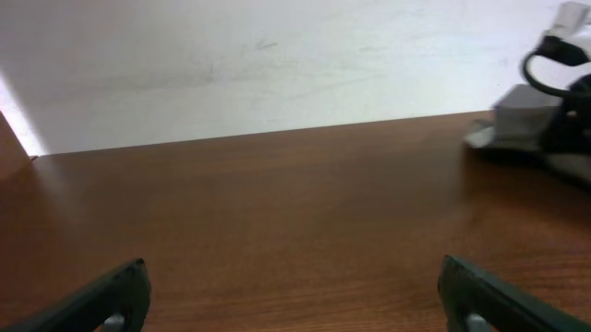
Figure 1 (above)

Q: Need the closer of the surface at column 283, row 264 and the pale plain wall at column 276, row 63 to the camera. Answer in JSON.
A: {"value": "surface at column 283, row 264"}
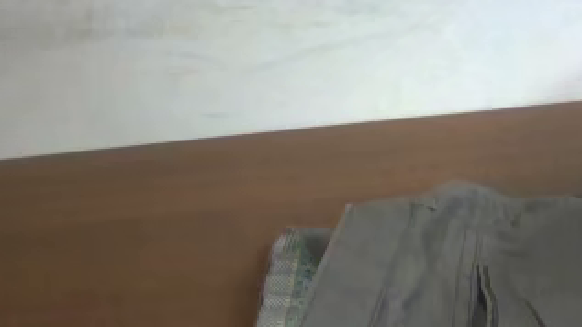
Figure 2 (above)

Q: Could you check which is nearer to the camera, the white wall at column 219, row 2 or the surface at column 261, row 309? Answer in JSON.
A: {"value": "surface at column 261, row 309"}
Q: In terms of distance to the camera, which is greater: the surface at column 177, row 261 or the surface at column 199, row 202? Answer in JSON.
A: {"value": "surface at column 199, row 202"}
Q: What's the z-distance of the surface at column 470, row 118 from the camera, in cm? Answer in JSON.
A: {"value_cm": 62.9}
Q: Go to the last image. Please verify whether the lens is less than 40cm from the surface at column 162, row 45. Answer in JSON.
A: {"value": false}
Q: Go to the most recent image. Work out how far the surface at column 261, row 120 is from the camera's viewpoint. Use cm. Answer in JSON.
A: {"value_cm": 63.2}
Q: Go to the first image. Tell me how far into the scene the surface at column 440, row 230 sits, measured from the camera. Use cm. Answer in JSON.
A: {"value_cm": 34.2}
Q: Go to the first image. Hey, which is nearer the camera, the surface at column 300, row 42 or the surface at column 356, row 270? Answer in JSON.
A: {"value": "surface at column 356, row 270"}
